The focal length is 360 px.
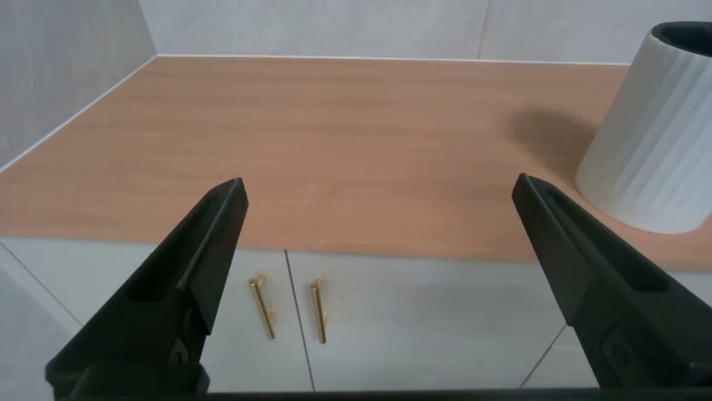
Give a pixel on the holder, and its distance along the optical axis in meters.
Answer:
(656, 135), 0.379 meters

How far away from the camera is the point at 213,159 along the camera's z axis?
545 mm

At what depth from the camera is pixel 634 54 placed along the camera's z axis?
822mm

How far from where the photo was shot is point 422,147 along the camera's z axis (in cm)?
57.0

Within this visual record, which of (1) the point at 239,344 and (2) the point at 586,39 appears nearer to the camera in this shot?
(1) the point at 239,344

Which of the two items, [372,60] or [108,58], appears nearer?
[108,58]

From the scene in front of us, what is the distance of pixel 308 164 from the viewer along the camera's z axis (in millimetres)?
534

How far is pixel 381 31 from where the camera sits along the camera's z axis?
833 mm

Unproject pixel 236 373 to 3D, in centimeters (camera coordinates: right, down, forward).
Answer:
(-24.7, 35.4, 76.5)

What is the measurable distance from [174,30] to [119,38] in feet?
0.466

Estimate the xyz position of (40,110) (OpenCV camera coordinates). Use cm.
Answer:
(-51.2, -15.4, 59.3)

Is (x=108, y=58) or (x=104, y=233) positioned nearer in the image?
(x=104, y=233)

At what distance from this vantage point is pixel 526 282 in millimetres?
451

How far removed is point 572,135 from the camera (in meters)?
0.602

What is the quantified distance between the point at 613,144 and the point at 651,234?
117 mm

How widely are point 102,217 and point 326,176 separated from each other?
0.286 m

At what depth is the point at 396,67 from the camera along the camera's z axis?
83.7 cm

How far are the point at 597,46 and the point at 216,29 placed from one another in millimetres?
878
